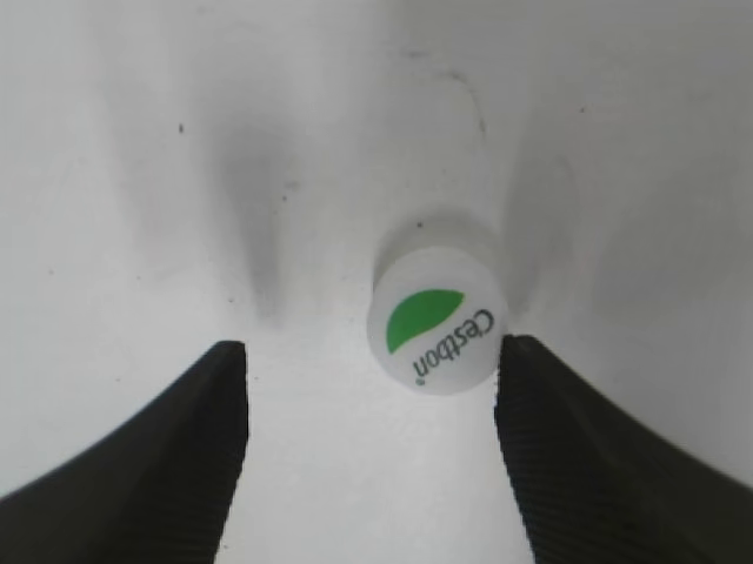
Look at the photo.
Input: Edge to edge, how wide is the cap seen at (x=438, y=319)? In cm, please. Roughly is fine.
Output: 3 cm
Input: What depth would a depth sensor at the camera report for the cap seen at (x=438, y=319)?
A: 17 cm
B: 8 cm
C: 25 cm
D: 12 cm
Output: D
